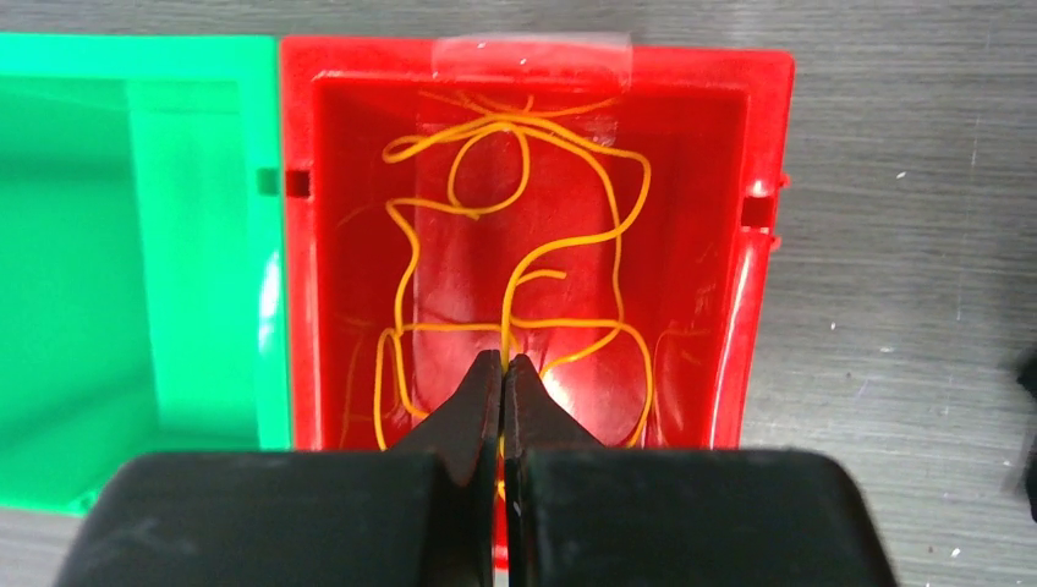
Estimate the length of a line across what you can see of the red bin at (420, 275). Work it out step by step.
True size ≈ 11.9 cm
Edge pixels: (287, 243), (774, 243)
Size in pixels = 774 − 287 = 487 px
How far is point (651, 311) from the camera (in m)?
0.202
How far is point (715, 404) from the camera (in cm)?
13.5
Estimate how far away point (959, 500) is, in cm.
20.7
